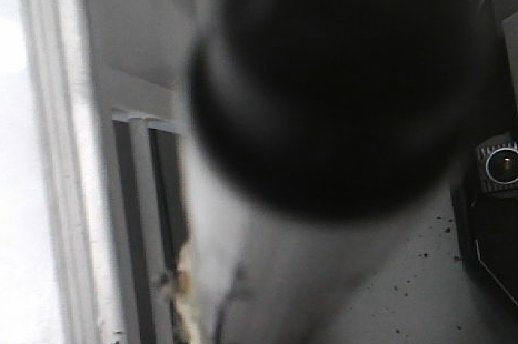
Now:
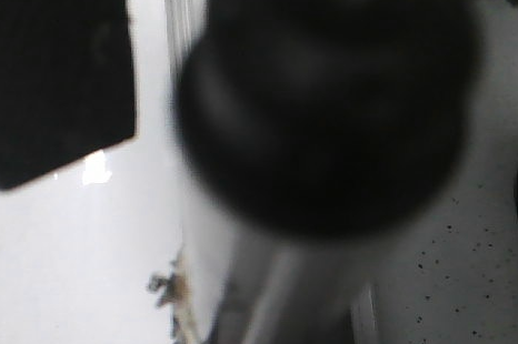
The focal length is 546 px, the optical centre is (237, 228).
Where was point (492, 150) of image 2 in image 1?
hidden
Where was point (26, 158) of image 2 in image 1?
moved
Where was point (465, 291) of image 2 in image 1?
hidden
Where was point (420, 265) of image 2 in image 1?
hidden
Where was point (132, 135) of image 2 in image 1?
moved
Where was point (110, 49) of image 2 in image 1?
moved
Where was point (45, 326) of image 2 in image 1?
out of view
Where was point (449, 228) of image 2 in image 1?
hidden
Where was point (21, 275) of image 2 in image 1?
out of view
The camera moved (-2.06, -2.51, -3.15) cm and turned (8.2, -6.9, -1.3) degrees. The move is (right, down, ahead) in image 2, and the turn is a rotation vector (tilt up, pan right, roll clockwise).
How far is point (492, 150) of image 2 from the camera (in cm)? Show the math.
Match in image 1: hidden, so can't triangulate
Depth ~ 101.9 cm
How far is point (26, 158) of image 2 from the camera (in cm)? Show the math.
Match in image 1: it moved, so can't triangulate
Depth ~ 5.9 cm
